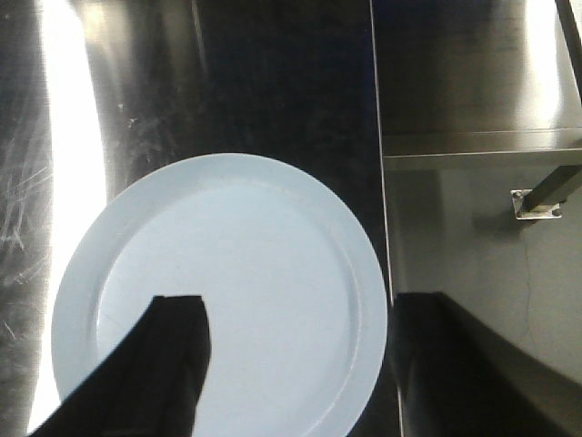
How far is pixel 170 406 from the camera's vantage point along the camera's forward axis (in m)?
0.080

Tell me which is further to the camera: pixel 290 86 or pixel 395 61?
pixel 395 61

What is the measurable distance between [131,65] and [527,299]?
0.938 m

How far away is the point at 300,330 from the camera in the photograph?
25.4cm

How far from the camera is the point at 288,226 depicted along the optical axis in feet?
0.905

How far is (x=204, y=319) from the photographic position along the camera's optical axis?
10.7cm

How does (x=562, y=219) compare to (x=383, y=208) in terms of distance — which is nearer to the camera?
(x=383, y=208)

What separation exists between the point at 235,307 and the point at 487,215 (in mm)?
931

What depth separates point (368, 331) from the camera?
0.245 metres

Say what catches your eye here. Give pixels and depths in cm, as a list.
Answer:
- table (537,205): 93.7 cm

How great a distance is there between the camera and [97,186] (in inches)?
11.91

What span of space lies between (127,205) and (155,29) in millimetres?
151

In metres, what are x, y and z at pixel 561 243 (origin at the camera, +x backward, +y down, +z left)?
(-1.010, 0.090, -0.593)

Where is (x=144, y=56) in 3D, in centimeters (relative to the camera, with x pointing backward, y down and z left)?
(-34.1, -10.8, 10.9)

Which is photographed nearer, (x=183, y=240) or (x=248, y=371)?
(x=248, y=371)

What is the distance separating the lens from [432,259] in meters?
1.034

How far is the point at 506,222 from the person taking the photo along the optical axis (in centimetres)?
104.4
